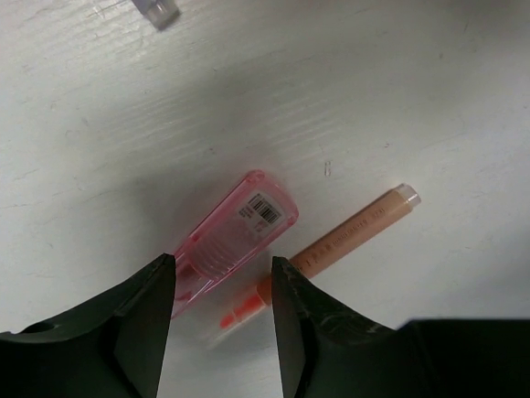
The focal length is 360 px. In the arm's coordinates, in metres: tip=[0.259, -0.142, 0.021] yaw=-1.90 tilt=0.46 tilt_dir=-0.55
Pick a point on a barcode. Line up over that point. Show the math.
Barcode: pixel (265, 209)
Going straight down, the gripper lands at: (222, 261)
Error right in the image ≈ 0.017 m
Error up in the image ≈ 0.024 m
Image right, in the arm's axes = (cos(yaw), sin(yaw)) = (cos(-1.90), sin(-1.90)) = (-0.323, -0.946)
Image up, in the arm's axes = (-sin(yaw), cos(yaw)) = (0.946, -0.323)
Move = error right × image right + error up × image up = 0.017 × (-0.323, -0.946) + 0.024 × (0.946, -0.323) = (0.017, -0.024) m
New position = tip + move = (0.259, -0.142) + (0.017, -0.024) = (0.276, -0.166) m
Length of the move = √(0.017² + (-0.024)²) = 0.029 m
Already lined up (within 0.02 m)? 0.029 ≥ 0.02, so no
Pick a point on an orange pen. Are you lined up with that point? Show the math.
Orange pen: pixel (352, 231)
Going straight down, the gripper lands at: (222, 261)
Error right in the image ≈ 0.060 m
Error up in the image ≈ 0.007 m
Image right, in the arm's axes = (cos(yaw), sin(yaw)) = (cos(-1.90), sin(-1.90)) = (-0.323, -0.946)
Image up, in the arm's axes = (-sin(yaw), cos(yaw)) = (0.946, -0.323)
Move = error right × image right + error up × image up = 0.060 × (-0.323, -0.946) + 0.007 × (0.946, -0.323) = (-0.013, -0.059) m
New position = tip + move = (0.259, -0.142) + (-0.013, -0.059) = (0.246, -0.201) m
Length of the move = √((-0.013)² + (-0.059)²) = 0.060 m
Lined up (within 0.02 m)? 0.060 ≥ 0.02, so no
